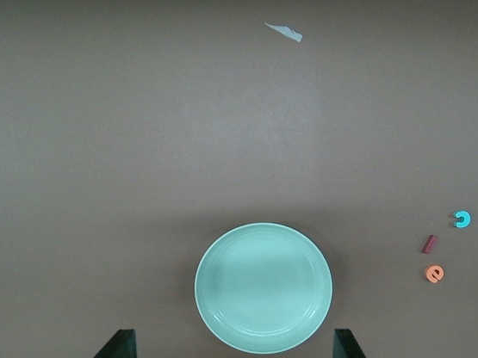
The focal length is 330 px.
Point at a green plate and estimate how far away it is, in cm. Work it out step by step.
Position in the image: (264, 283)
Edges: (195, 288), (332, 288)
Span in the image = 332 - 195 = 137 px
Real span ≈ 19.6 cm
Depth = focal length · real span / span in the image = 330 · 19.6 / 137 = 47.2 cm
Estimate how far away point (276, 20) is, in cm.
45.2
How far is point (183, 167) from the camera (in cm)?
47.9
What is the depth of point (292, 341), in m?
0.490
